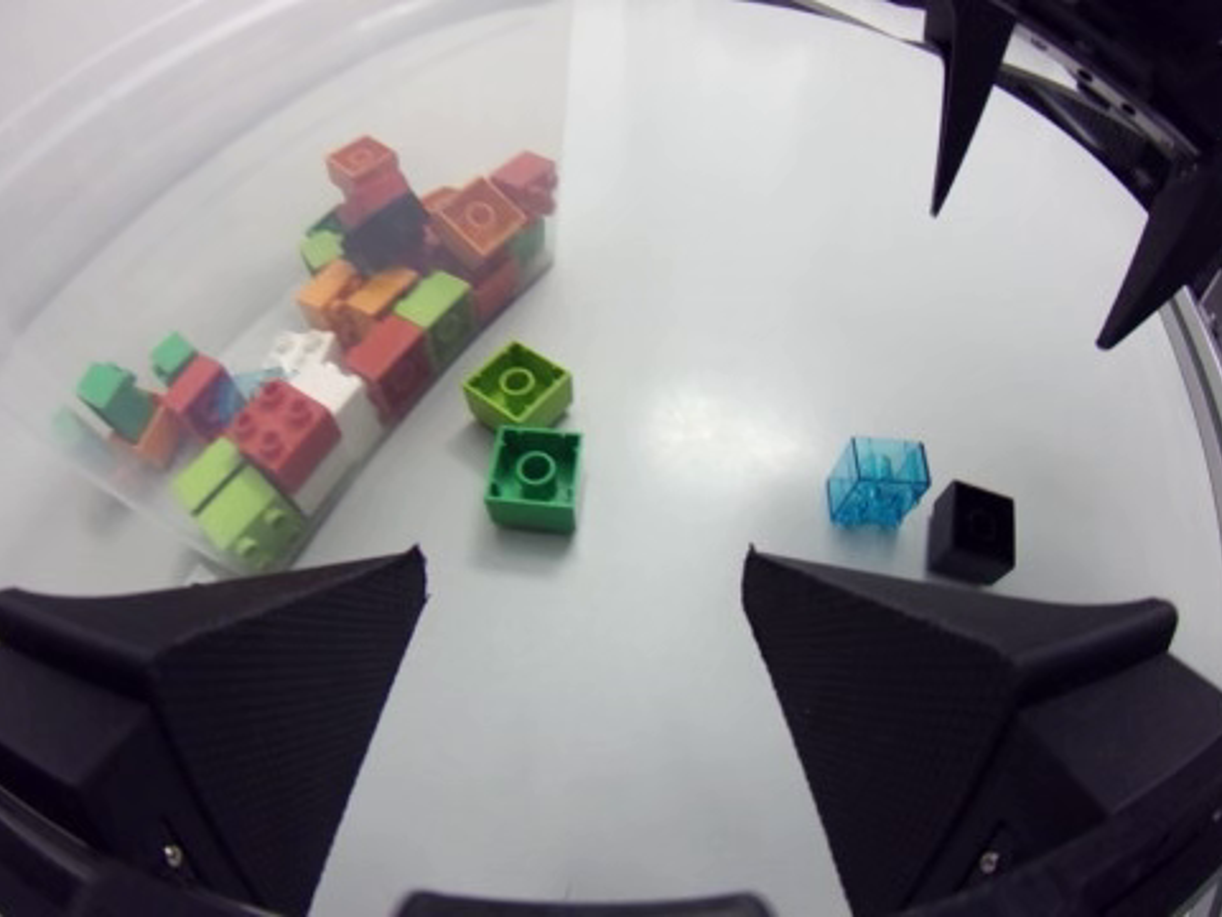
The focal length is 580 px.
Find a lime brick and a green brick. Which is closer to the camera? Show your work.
Lime brick: at (518, 385), depth ≈ 23.8 cm
Green brick: at (533, 477), depth ≈ 21.6 cm
Depths: 21.6 < 23.8
Closer: green brick
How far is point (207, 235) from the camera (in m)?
0.115
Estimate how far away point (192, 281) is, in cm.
11.7
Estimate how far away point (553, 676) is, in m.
0.179
